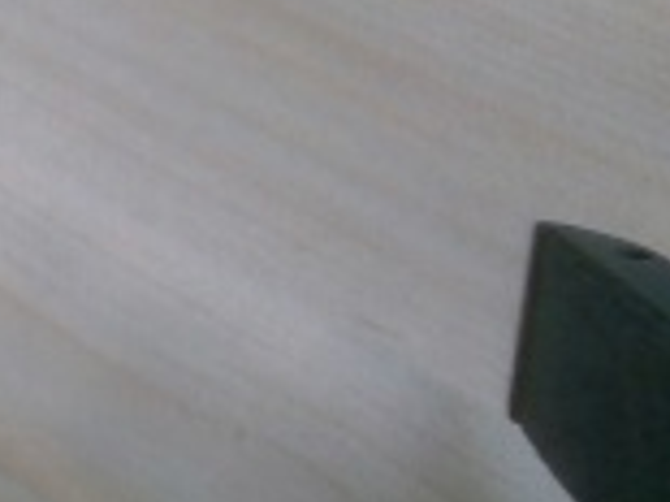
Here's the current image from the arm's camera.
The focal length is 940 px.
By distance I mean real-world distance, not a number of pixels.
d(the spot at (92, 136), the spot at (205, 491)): 57 mm
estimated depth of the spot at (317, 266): 138 mm
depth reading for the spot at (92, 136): 142 mm
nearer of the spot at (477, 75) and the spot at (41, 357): The spot at (41, 357)
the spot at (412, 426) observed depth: 130 mm
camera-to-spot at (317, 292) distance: 136 mm
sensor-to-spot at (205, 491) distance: 123 mm
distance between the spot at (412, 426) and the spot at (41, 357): 51 mm
